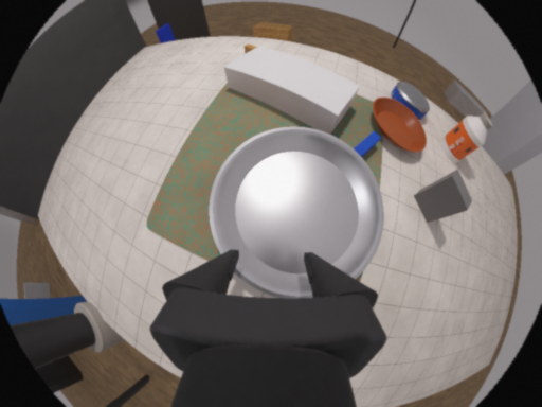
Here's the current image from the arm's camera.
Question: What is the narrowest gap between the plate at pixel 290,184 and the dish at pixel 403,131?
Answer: 7.4 centimetres

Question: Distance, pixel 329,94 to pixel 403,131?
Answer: 15.9 centimetres

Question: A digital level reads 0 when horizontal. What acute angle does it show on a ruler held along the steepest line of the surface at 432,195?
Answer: 90°

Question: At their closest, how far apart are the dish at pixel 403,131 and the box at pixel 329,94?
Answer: 3.1 centimetres

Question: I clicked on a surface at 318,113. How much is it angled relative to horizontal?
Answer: 90°

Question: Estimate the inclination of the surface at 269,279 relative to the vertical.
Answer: 48°

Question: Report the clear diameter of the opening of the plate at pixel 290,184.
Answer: 17.9 centimetres

